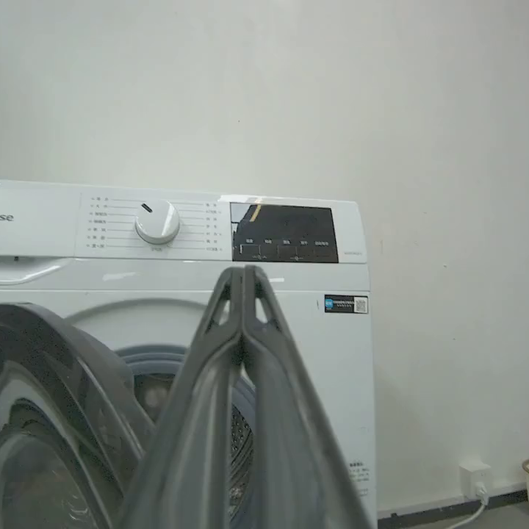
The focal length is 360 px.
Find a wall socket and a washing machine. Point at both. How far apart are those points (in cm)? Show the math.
Wall socket: at (475, 469), depth ≈ 108.4 cm
Washing machine: at (54, 276), depth ≈ 44.1 cm
Gap across the image ≈ 114.5 cm
Depth gap = 108.4 - 44.1 = 64.3 cm
Straight-line distance = √(gap across the image² + depth gap²) = √(114.5² + 64.3²) = 131.3 cm
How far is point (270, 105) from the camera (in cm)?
109.4
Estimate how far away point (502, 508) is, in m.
1.10
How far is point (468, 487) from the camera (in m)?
1.08
